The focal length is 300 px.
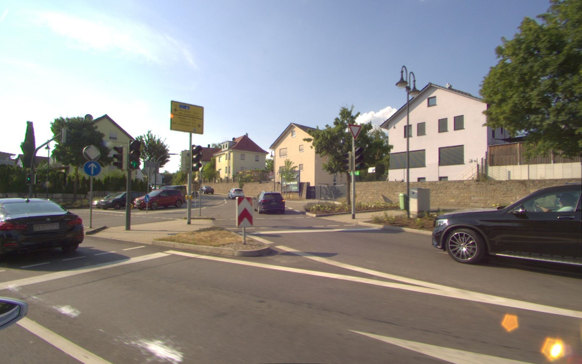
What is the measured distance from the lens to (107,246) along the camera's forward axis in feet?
28.1

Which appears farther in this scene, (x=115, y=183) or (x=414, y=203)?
(x=115, y=183)

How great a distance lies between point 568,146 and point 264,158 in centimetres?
6042

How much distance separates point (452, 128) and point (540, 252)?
28063 millimetres

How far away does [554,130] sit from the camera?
9.64m

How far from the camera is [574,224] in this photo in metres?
4.98

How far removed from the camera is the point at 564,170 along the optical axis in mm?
21947

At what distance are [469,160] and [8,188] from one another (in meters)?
46.2

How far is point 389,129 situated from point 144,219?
2837cm

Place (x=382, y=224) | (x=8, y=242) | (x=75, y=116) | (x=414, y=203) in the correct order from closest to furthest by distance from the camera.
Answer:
(x=8, y=242), (x=382, y=224), (x=414, y=203), (x=75, y=116)

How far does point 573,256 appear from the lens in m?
4.99

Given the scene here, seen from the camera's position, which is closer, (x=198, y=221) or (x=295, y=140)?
(x=198, y=221)

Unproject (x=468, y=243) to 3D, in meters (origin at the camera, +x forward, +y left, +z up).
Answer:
(6.13, -3.65, -1.11)

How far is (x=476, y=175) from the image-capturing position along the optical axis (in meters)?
27.0

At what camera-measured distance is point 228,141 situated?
66182 millimetres

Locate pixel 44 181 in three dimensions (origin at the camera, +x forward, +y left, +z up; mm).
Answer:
(32088, 26662, 654)

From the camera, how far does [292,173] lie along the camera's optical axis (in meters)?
37.4

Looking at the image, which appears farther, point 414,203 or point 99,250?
point 414,203

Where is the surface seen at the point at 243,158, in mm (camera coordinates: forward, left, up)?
(65486, 10475, 6164)

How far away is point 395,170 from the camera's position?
34.3 meters

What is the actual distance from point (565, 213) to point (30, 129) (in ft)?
228

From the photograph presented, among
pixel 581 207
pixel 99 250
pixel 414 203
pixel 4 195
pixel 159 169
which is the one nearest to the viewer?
pixel 581 207

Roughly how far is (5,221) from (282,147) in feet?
145
